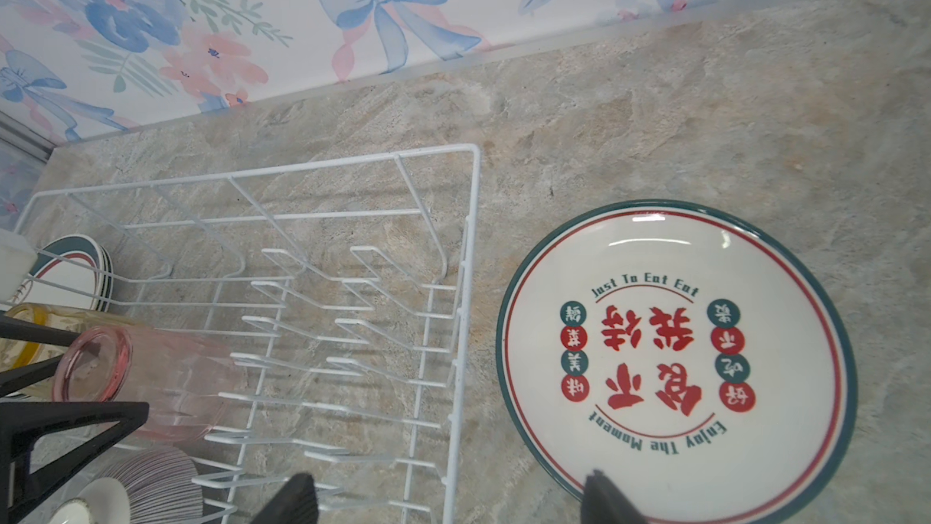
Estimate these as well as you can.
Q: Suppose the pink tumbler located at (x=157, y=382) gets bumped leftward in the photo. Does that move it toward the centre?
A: No.
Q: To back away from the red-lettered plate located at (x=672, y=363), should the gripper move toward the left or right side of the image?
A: Left.
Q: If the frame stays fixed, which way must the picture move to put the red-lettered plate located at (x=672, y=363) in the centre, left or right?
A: Left.
